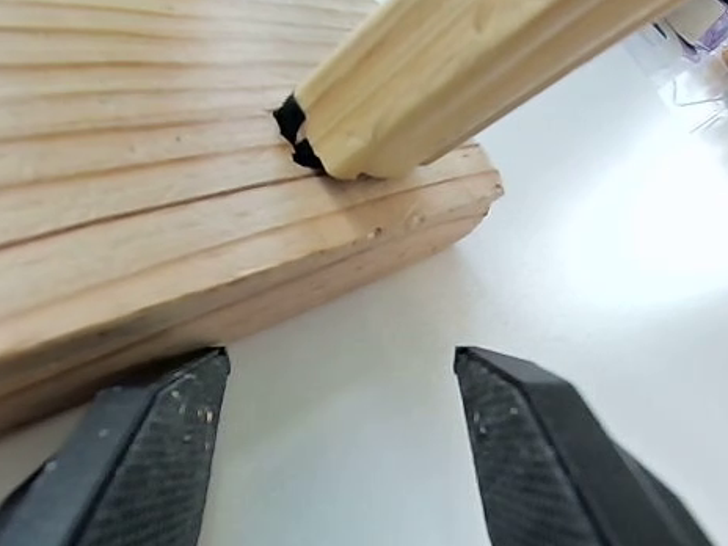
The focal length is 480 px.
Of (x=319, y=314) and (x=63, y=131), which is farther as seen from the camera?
(x=319, y=314)

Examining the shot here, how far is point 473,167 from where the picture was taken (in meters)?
0.167

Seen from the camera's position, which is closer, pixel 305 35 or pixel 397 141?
pixel 397 141

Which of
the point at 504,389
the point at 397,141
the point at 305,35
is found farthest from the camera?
the point at 305,35

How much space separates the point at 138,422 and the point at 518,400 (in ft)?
0.181

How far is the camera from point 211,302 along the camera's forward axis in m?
0.082

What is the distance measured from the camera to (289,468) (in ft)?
0.311

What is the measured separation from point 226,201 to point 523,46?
0.189ft

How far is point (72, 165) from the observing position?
7.9 cm

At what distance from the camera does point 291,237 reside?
0.094m

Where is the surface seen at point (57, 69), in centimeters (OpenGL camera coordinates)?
(-5.5, 3.6, -9.0)

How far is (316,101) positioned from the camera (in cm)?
10.8

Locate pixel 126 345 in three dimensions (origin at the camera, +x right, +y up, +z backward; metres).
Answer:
(-0.038, -0.012, -0.074)

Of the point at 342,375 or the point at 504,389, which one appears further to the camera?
the point at 342,375

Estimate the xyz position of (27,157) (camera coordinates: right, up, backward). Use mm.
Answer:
(-52, 18, -76)

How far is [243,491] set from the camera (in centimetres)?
8.8

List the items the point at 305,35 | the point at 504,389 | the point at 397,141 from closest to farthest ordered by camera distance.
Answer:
the point at 504,389 → the point at 397,141 → the point at 305,35

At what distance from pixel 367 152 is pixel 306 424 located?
6.0cm

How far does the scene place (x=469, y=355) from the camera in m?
0.097

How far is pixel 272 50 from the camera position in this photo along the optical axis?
13.0cm

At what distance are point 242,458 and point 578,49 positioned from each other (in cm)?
9.8

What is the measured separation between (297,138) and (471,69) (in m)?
0.041
